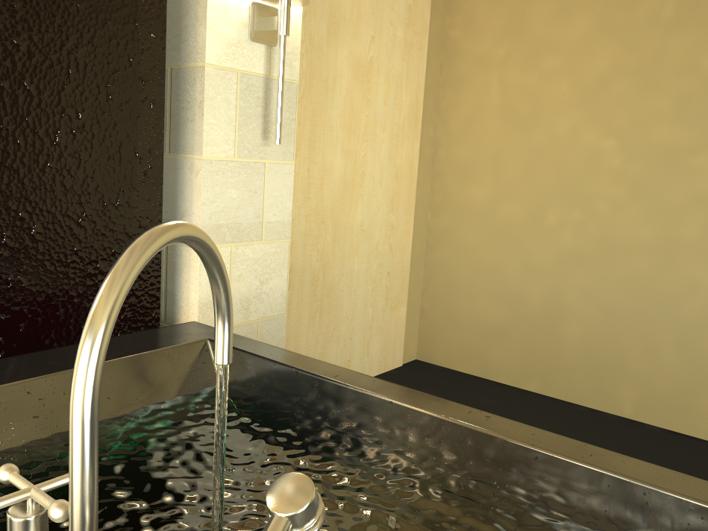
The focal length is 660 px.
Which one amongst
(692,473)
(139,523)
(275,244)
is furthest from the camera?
(692,473)

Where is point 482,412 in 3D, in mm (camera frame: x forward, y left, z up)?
(1418, -275, -315)

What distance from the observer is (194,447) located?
1.42m

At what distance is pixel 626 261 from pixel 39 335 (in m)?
2.78

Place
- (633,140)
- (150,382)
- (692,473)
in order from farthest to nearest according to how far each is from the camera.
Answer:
(633,140), (692,473), (150,382)

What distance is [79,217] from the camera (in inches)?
76.9

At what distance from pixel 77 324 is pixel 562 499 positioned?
147 cm

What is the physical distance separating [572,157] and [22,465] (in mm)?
3056

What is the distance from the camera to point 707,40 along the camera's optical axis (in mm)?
3107

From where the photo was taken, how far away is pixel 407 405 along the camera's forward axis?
144 cm

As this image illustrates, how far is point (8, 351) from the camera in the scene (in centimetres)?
185

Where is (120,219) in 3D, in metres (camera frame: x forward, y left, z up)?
(2.06, 0.73, 0.14)

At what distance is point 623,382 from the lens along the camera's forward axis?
349 centimetres

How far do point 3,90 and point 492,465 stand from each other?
1523mm

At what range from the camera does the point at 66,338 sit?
1982 mm

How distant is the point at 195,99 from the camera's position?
7.38 feet

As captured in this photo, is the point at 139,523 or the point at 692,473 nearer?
the point at 139,523

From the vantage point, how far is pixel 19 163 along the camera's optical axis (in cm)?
179

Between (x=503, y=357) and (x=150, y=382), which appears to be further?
(x=503, y=357)

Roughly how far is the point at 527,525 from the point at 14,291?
1.46 m

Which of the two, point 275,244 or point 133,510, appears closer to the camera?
point 133,510

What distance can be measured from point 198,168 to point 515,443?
146 cm

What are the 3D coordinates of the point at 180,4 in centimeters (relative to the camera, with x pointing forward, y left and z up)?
(225, 59, 89)
